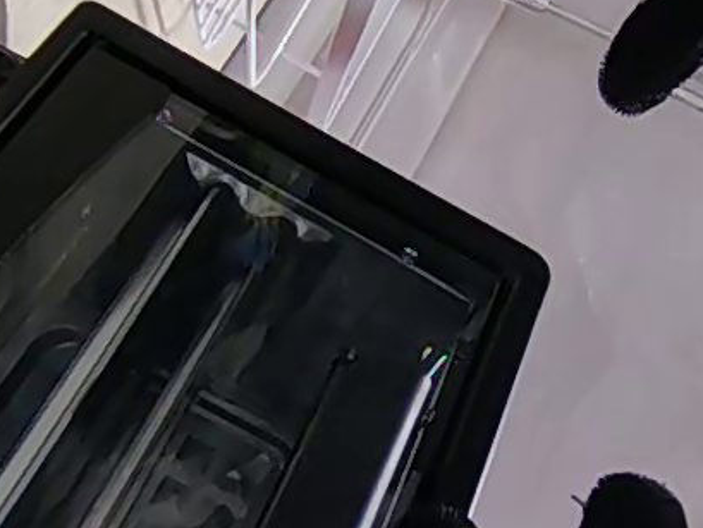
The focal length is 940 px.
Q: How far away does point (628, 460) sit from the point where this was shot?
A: Around 66.9 cm
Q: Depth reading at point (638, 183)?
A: Around 74.5 cm
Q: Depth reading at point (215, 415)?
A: Around 26.6 cm
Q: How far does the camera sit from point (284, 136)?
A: Around 30.3 cm
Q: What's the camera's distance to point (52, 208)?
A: Around 27.4 cm
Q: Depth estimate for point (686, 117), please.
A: Around 77.2 cm
